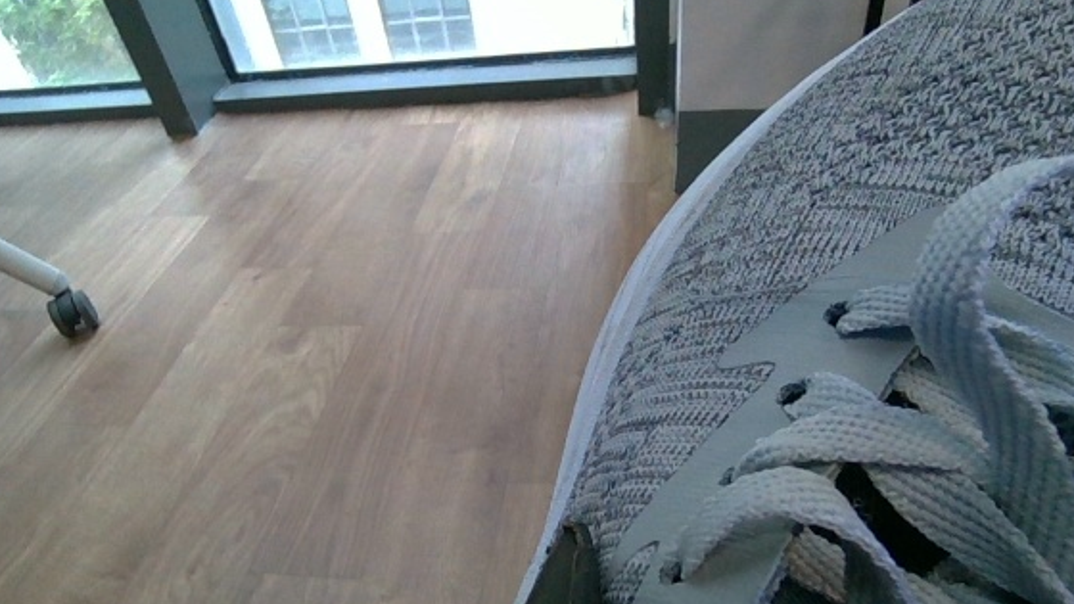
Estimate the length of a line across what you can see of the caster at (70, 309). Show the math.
Actual size ≈ 5.8 cm
Endpoints: (62, 292), (82, 333)
Size in the image = √((82 − 62)² + (333 − 292)²) = 46 px
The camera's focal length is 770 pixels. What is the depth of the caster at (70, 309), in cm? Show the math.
Depth = focal length × actual size / size in the image = 770 × 5.8 / 46 = 97.1 cm
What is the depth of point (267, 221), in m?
1.160
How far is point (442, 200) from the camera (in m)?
1.139
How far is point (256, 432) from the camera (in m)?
0.836
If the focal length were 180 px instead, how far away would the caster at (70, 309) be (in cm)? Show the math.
Depth = focal length × actual size / size in the image = 180 × 5.8 / 46 = 22.7 cm
